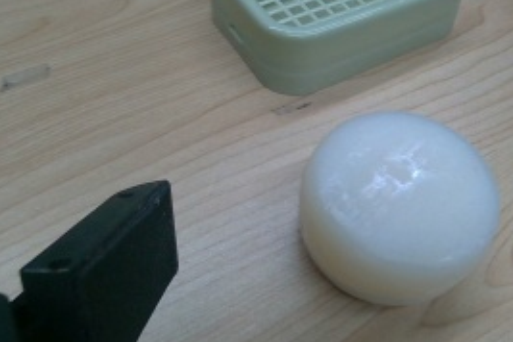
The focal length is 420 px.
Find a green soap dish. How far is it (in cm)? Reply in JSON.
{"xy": [329, 29], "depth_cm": 18.2}
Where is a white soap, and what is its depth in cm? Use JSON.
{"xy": [398, 200], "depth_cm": 13.0}
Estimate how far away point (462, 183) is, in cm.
13.4
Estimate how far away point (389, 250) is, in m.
0.124
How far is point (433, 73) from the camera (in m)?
0.216
